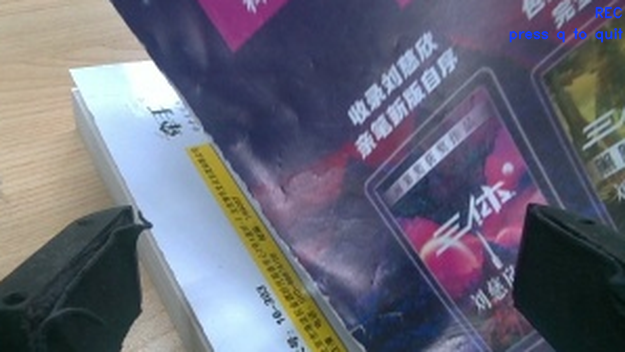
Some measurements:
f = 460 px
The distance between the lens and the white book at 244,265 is 13 cm.
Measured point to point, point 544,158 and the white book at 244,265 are 8 cm apart.
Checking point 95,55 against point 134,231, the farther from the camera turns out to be point 95,55.
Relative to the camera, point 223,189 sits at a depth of 14 cm.
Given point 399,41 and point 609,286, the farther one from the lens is point 399,41.
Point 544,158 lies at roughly 11 cm from the camera.
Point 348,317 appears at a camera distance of 12 cm.
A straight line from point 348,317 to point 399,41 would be 7 cm long.
